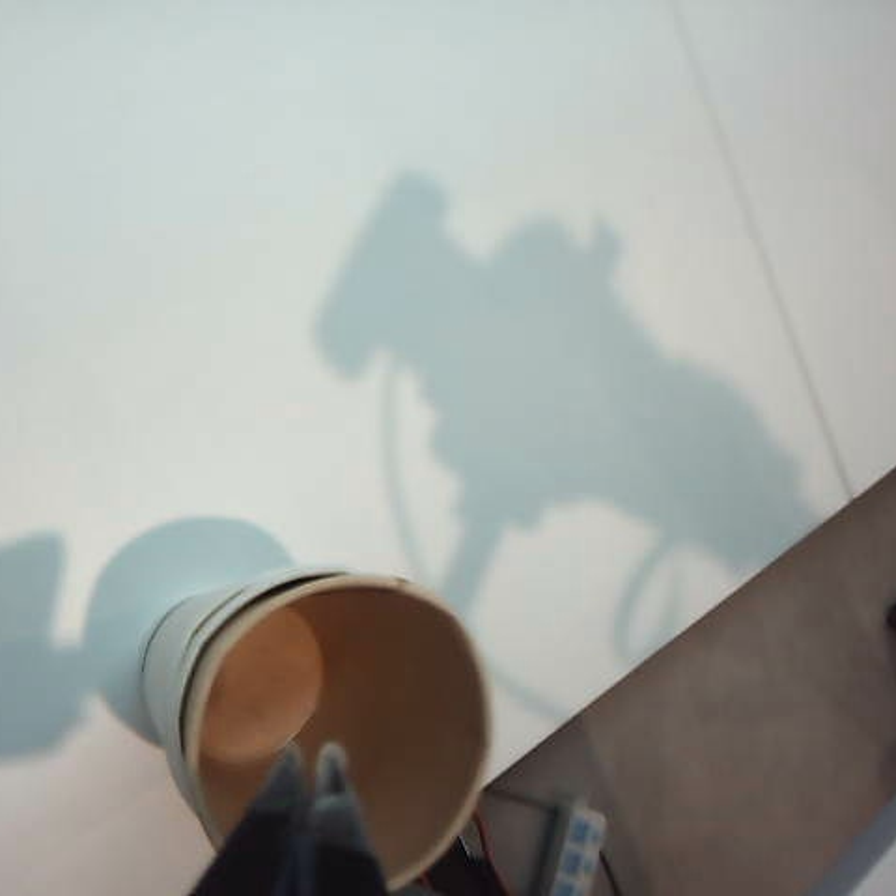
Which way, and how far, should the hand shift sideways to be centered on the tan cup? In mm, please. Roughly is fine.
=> Measured sideways from the fingers, the position of the tan cup is 21 millimetres left.
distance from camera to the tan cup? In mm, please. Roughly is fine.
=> The range from the camera to the tan cup is 293 millimetres.
